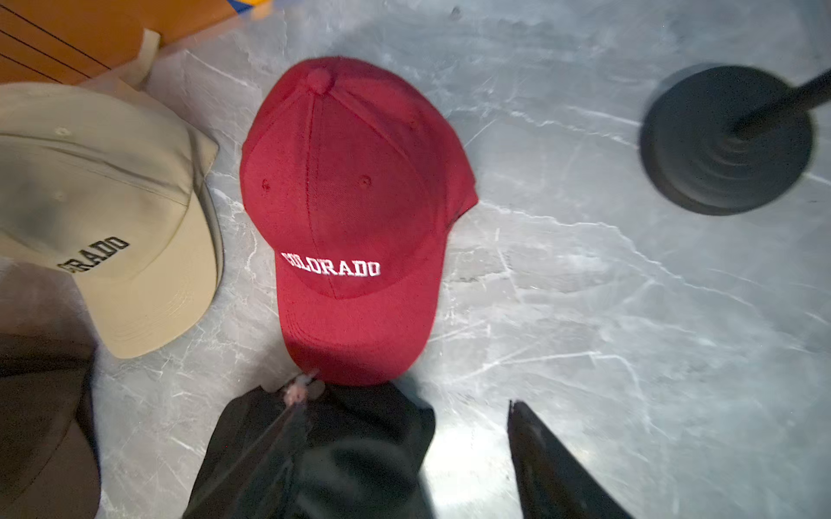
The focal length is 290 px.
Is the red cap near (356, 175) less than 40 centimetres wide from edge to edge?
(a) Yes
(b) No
(a) Yes
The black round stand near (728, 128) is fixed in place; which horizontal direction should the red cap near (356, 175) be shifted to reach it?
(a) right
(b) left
(a) right
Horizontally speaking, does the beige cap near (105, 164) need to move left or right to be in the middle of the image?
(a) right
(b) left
(a) right
